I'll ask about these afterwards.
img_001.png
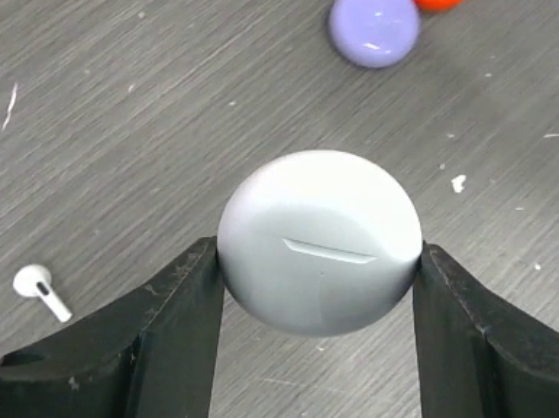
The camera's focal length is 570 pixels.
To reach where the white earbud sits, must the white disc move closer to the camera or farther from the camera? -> farther
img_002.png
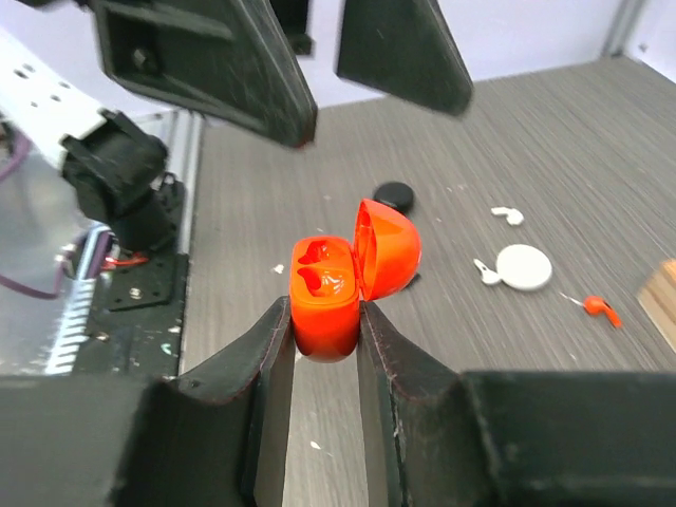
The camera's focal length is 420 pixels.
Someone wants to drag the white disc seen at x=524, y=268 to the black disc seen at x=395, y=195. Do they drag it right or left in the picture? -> left
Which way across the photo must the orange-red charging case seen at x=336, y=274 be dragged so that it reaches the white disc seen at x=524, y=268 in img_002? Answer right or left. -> right
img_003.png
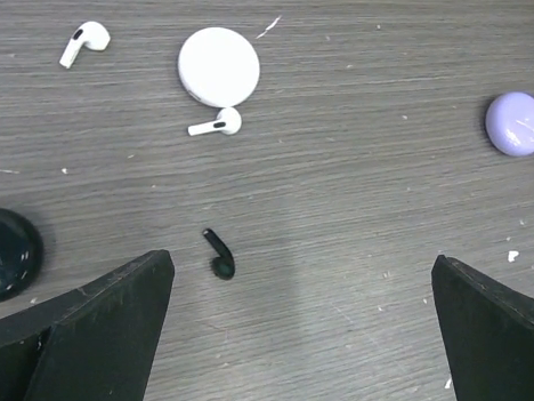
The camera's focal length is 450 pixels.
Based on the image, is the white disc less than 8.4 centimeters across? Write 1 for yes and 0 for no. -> 1
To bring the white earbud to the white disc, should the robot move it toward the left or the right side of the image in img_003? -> right
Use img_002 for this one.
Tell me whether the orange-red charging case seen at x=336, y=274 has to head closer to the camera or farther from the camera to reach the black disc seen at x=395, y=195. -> farther
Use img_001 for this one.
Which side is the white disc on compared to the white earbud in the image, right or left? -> right
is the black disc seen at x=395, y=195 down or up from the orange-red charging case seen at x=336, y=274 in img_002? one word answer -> up
